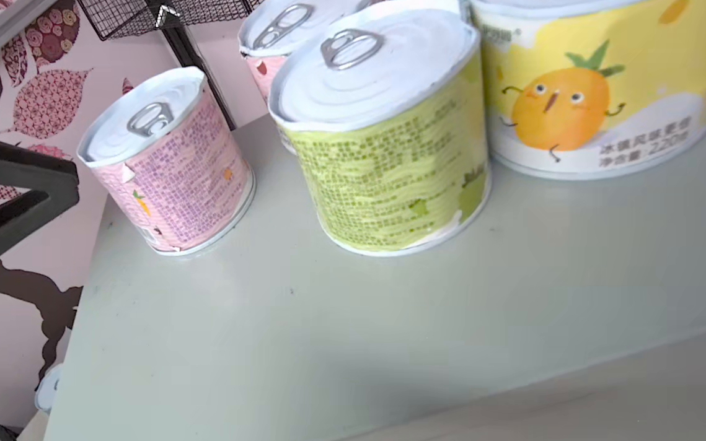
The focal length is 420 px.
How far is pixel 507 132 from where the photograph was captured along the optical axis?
0.583 feet

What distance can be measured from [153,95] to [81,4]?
1.971 ft

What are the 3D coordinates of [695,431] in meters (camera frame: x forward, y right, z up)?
(0.188, 0.123, -0.075)

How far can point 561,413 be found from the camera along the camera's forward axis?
151mm

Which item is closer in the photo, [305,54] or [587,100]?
[587,100]

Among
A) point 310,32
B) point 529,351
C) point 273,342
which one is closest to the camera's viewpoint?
point 529,351

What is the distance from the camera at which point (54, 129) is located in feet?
2.089

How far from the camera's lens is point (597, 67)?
5.71 inches

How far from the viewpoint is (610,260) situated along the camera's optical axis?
152mm

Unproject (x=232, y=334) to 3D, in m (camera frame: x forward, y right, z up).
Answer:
(0.170, -0.052, -0.046)

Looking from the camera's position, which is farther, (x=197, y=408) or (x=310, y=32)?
(x=310, y=32)

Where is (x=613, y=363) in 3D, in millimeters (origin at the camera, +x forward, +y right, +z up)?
(134, 69, -37)

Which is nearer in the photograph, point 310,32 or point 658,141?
point 658,141

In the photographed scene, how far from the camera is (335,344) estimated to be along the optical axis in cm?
15.5

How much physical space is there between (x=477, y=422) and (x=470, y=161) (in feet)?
0.266

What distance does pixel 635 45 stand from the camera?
140 millimetres

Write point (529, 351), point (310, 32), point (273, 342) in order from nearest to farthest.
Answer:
1. point (529, 351)
2. point (273, 342)
3. point (310, 32)

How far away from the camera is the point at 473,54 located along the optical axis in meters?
0.141

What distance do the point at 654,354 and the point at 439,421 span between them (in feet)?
0.192

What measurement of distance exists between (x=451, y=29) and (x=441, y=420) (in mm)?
119

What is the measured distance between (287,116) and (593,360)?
11.6cm

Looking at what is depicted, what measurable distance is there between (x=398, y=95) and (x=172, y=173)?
0.363ft

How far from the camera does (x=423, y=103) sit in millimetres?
133
